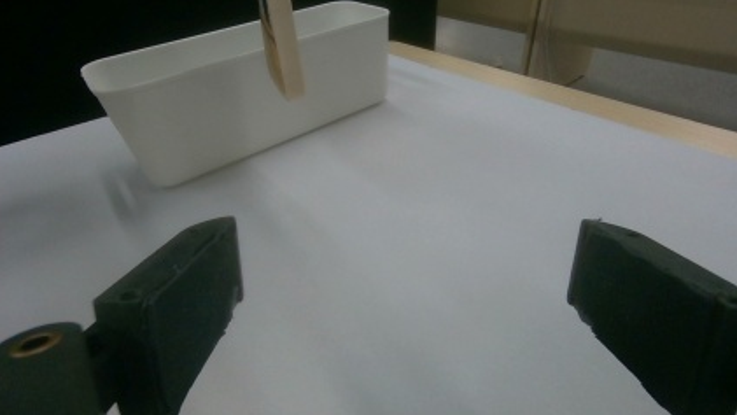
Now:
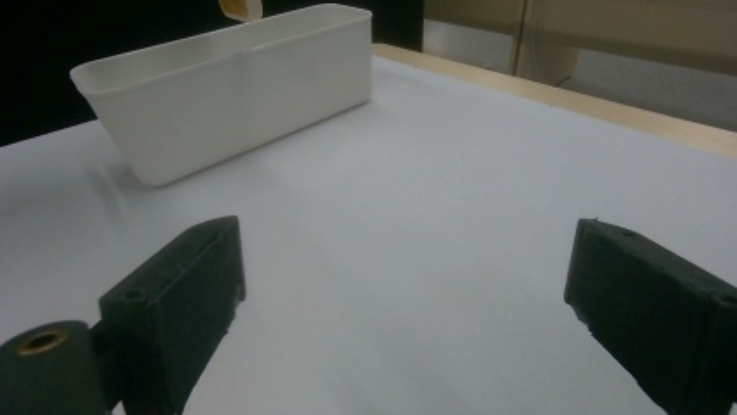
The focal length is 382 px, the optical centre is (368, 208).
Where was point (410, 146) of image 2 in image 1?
[426, 149]
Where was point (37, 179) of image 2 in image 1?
[46, 177]
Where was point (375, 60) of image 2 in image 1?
[390, 59]
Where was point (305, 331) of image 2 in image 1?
[318, 344]
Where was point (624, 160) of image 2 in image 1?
[650, 168]
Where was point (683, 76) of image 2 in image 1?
[700, 77]
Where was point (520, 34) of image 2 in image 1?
[534, 32]
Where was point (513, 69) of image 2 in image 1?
[526, 68]
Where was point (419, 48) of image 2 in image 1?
[431, 46]
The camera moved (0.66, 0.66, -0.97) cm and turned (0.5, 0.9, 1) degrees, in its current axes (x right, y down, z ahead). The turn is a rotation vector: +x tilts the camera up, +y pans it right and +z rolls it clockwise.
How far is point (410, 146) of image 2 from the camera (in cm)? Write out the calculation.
Match in image 1: (426, 149)
Lens distortion: small
Without the rotation = (426, 149) rotated by (-0.5, -0.9, -1) degrees = (419, 152)
Disparity in x = 419 − 410 = 9 px, too small to triangulate
Estimated depth ≈ 36.8 cm
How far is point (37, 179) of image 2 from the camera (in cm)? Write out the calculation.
Match in image 1: (46, 177)
Lens distortion: small
Without the rotation = (46, 177) rotated by (-0.5, -0.9, -1) degrees = (35, 186)
Disparity in y = 186 − 179 = 7 px, too small to triangulate
Estimated depth ≈ 37.2 cm
